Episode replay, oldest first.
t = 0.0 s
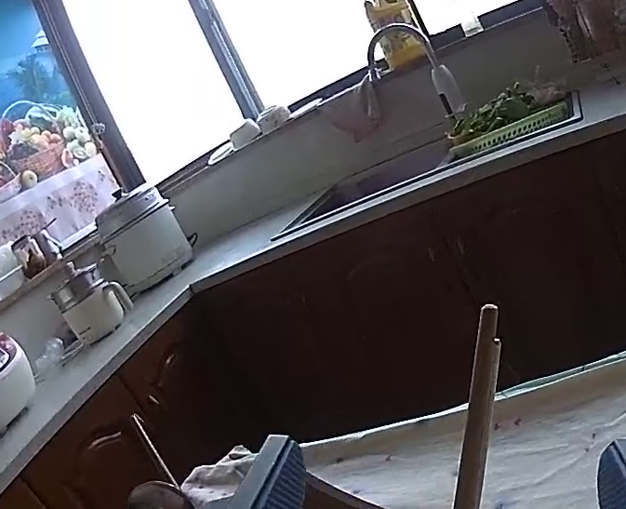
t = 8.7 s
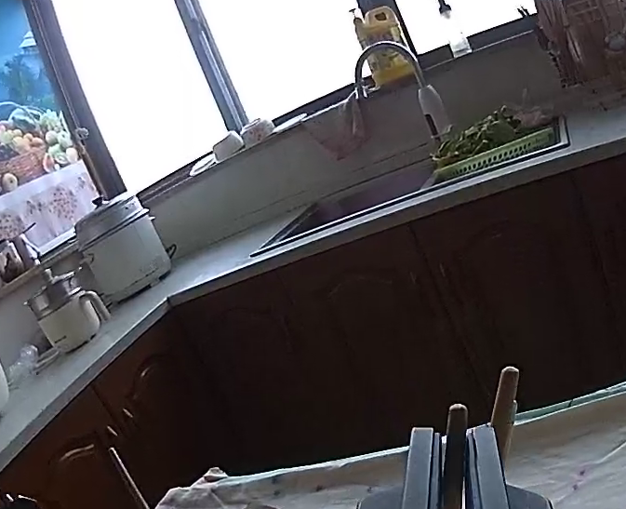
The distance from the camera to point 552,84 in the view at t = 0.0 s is 4.5 feet.
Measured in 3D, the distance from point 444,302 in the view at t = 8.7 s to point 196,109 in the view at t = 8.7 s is 4.5 feet.
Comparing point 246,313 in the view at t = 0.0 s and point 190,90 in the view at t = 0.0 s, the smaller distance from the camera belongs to point 246,313 in the view at t = 0.0 s.
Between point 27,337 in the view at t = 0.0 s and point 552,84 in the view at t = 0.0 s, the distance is 5.6 feet.
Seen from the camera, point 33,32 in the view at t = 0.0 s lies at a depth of 7.1 feet.
